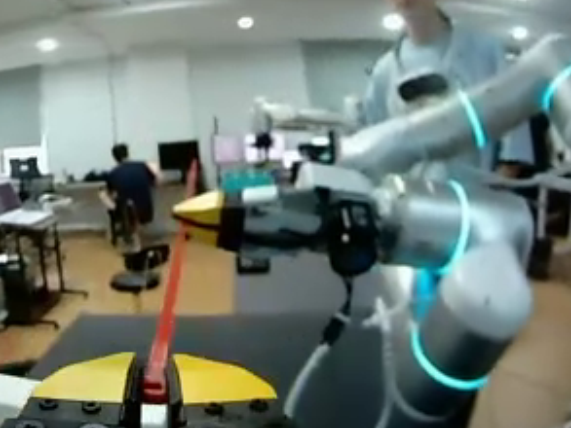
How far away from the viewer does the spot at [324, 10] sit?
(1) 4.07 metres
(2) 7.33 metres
1
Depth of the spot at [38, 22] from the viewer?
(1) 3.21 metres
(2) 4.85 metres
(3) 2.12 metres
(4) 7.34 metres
1
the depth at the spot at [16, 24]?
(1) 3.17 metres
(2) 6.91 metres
1
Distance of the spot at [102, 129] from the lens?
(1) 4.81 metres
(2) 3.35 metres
1
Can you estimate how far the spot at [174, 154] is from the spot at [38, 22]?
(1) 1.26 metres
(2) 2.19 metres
2
